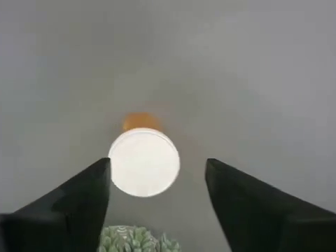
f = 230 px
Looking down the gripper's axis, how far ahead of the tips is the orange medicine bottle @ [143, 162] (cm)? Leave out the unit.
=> 2.6
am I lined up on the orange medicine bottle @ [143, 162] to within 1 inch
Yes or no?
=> Yes.
